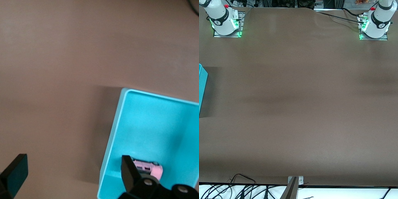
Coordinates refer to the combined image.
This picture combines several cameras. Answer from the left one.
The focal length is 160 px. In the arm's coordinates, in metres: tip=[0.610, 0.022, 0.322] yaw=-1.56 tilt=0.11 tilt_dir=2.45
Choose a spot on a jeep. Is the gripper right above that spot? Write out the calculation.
Jeep: pixel (148, 168)
Going straight down, the gripper lands at: (89, 98)
Gap right in the picture ≈ 0.179 m
Gap up in the picture ≈ -0.212 m
Picture right, in the arm's axes = (cos(yaw), sin(yaw)) = (cos(-1.56), sin(-1.56)) = (0.011, -1.000)
Picture up, in the arm's axes = (-sin(yaw), cos(yaw)) = (1.000, 0.011)
Move = gap right × picture right + gap up × picture up = 0.179 × (0.011, -1.000) + (-0.212) × (1.000, 0.011) = (-0.210, -0.181) m
Target = tip + move = (0.610, 0.022) + (-0.210, -0.181) = (0.400, -0.159) m
Length of the move = √((-0.210)² + (-0.181)²) = 0.277 m
Lined up (within 0.02 m)? 0.277 ≥ 0.02, so no
